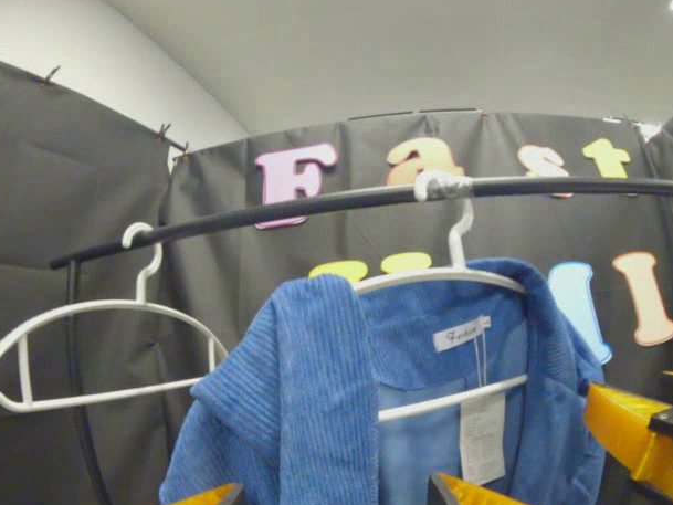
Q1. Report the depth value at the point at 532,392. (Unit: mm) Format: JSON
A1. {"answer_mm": 239}

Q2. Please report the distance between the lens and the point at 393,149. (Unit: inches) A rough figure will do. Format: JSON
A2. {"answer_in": 44}

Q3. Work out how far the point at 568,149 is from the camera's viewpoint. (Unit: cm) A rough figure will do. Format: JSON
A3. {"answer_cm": 95}

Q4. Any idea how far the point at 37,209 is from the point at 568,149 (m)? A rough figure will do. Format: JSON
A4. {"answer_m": 1.60}

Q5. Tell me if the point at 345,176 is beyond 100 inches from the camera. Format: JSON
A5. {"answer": false}

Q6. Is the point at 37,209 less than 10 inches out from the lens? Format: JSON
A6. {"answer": false}

